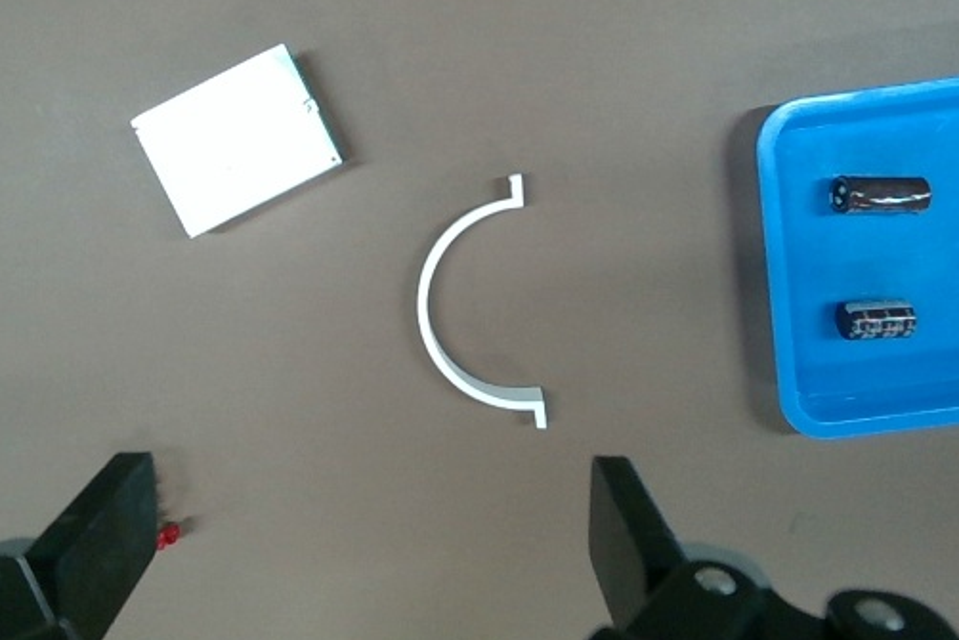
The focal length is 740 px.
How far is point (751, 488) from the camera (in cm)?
60.5
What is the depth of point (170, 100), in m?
0.549
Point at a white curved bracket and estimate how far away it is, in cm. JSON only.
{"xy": [509, 398], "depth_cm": 58.2}
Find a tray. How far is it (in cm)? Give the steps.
Location: (950, 256)
Edges: (888, 89), (916, 426)
Span in the image = √((916 − 888)² + (426 − 89)²) = 338 px
Physical span ≈ 26.0 cm
Distance = focal length × physical span ÷ span in the image = 740 × 26.0 ÷ 338 = 56.9 cm
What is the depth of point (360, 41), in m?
0.581
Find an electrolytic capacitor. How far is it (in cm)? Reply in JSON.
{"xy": [852, 193], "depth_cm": 55.9}
